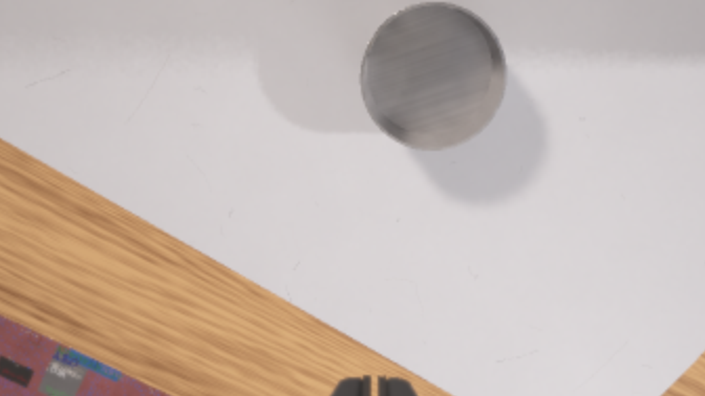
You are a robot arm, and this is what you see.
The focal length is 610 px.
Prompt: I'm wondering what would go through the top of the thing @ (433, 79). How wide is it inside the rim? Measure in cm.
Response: 6cm.

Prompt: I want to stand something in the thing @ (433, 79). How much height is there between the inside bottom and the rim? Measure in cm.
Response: 3cm.

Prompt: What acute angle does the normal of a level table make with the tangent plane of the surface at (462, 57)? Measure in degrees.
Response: 90 degrees.

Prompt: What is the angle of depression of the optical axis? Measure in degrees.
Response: 72 degrees.

